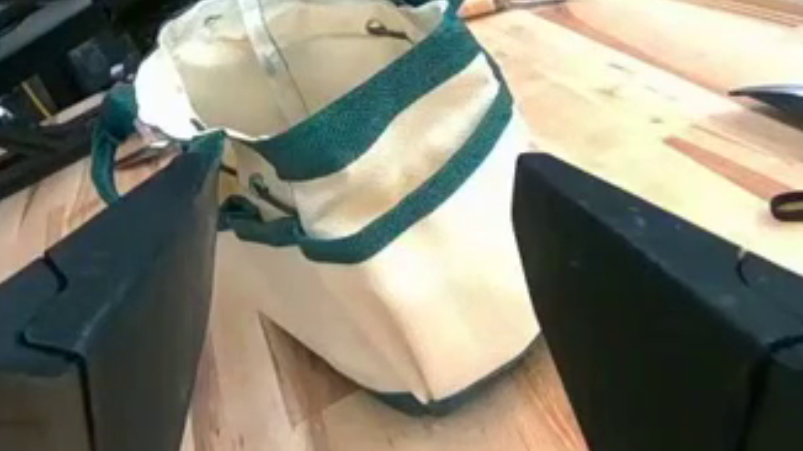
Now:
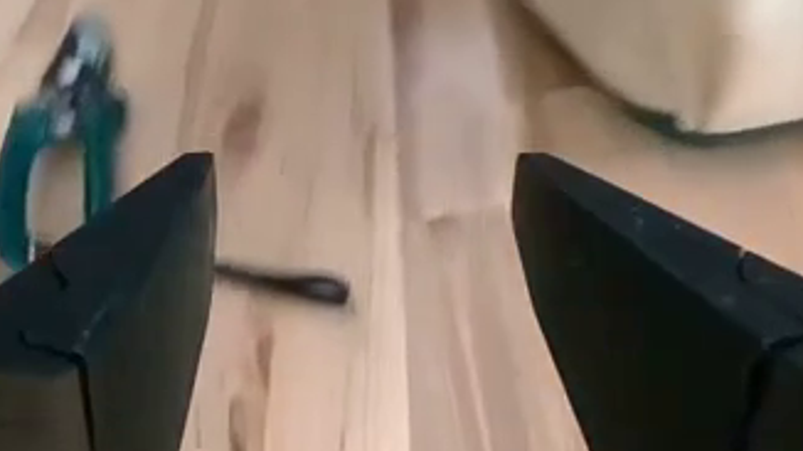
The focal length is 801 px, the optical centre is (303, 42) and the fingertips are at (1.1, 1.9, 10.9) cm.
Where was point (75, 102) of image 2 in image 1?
out of view
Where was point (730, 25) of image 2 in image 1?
[387, 299]
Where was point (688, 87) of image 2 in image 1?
[400, 363]
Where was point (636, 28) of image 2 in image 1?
[342, 324]
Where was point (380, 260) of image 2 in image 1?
out of view
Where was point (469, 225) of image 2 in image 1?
out of view
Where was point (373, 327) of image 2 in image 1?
out of view
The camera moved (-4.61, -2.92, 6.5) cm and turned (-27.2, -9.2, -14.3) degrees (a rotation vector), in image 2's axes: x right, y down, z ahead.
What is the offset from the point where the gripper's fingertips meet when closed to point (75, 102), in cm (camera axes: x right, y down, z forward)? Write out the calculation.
In image 1: out of view, so can't triangulate
Depth ≈ 35.4 cm
Right of the camera = (x − centre x) × depth / focal length = (75 − 303) × 35.4 / 801 = -10.1 cm
Down from the camera = (y − centre y) × depth / focal length = (102 − 42) × 35.4 / 801 = 2.7 cm
Offset = (right, down, depth) − fingertips = (-10.1, 2.7, 35.4) − (1.1, 1.9, 10.9) = (-11.2, 0.8, 24.5) cm
Is that point where the fingertips would close? no
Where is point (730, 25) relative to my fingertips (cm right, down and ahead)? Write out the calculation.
In image 1: (387, 299)
Lens distortion: small
Without the rotation = (387, 299) rotated by (27.2, 9.2, 14.3) degrees = (497, -57)
Shift in x = 497 − 730 = -233 px
Pixels from centre = 497 − 303 = 194 px
Depth = (focal length × move right − pixels from centre × move ahead) / shift = (801 × (-4.61) − 194 × 6.5) / (-233) = (-3692.61 − 1261) / (-233) = -4953.61 / (-233) = 21.3 cm
Right of the camera = (x − centre x) × depth / focal length = (730 − 303) × 21.3 / 801 = 11.4 cm
Down from the camera = (y − centre y) × depth / focal length = (25 − 42) × 21.3 / 801 = -0.5 cm
Offset = (right, down, depth) − fingertips = (11.4, -0.5, 21.3) − (1.1, 1.9, 10.9) = (10.3, -2.4, 10.4) cm
Is that point where the fingertips would close? no
